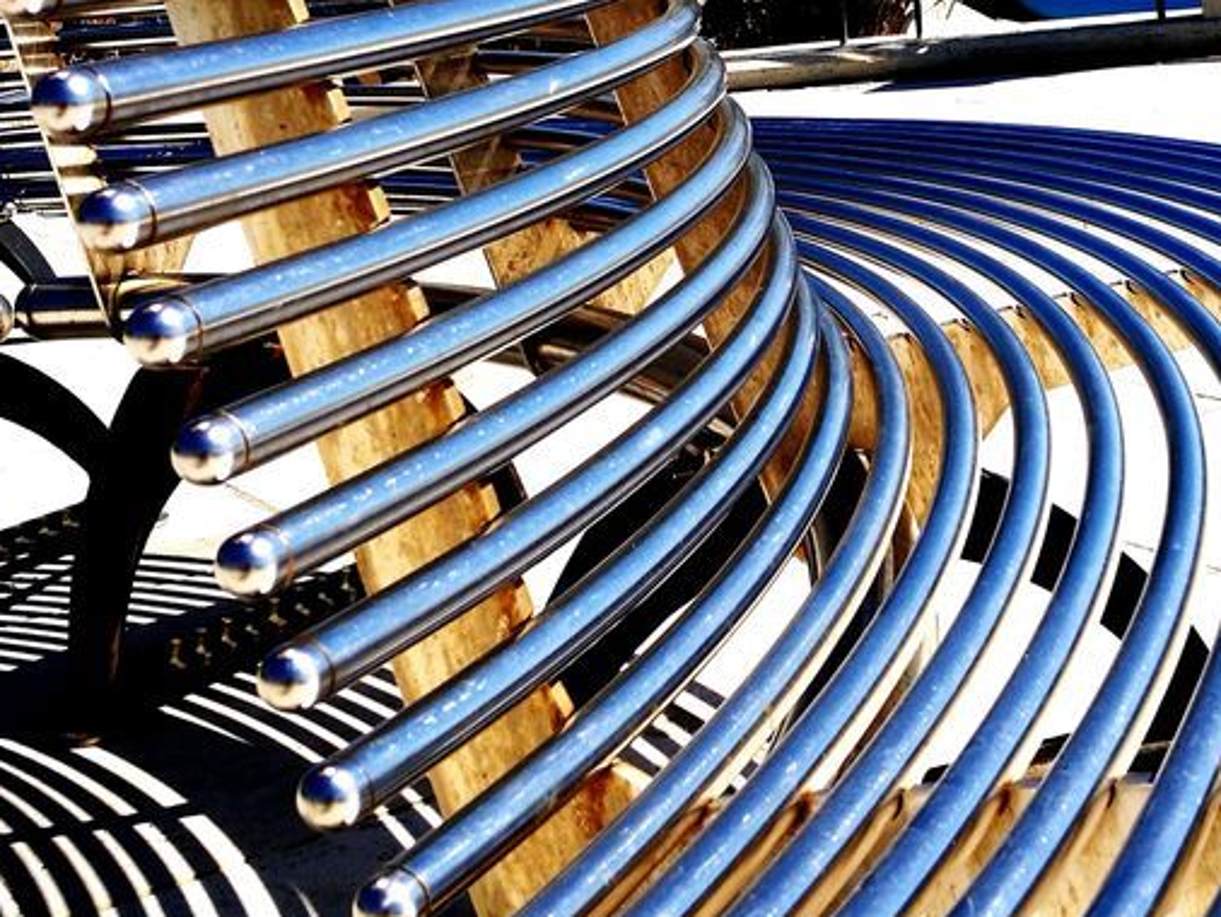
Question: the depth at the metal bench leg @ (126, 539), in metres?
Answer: Roughly 2.294 metres

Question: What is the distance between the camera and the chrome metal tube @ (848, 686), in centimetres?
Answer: Roughly 117.6 centimetres

